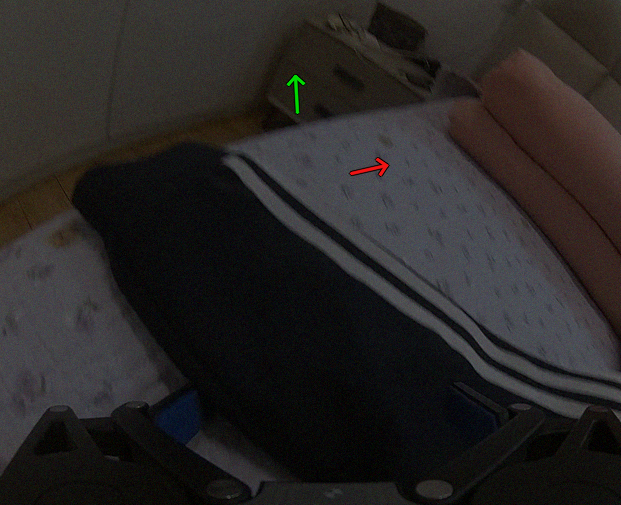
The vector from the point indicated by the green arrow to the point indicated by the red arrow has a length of 1.036 m.
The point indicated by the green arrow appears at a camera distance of 1.222 m.
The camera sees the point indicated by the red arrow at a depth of 0.364 m.
